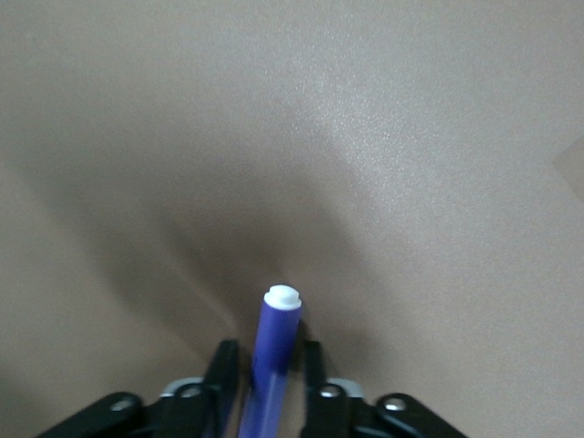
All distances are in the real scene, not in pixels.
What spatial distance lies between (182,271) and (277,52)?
0.303 feet

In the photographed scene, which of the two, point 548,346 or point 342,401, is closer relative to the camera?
point 342,401

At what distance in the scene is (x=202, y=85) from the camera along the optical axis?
0.141 meters

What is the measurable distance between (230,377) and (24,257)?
0.098m

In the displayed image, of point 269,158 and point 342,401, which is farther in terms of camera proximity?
point 269,158

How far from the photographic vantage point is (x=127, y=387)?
0.524ft

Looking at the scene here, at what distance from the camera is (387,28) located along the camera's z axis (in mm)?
136

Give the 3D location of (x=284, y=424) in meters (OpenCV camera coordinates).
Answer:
(-0.003, 0.089, 0.161)

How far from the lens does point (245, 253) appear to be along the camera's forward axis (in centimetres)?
15.0

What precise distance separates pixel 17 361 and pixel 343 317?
14.1cm

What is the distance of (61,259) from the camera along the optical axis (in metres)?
0.152

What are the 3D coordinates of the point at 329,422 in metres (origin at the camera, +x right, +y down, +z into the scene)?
(0.010, 0.053, 0.097)

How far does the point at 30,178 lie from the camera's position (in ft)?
0.484

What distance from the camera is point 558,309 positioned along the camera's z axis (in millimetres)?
150

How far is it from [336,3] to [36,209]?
0.141 metres

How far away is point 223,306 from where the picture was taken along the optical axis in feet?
0.504

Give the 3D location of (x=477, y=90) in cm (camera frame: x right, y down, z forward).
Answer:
(6.9, -4.8, 13.9)

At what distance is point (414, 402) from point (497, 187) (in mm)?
87

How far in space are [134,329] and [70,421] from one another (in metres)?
0.055

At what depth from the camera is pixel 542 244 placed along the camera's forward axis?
0.147 m
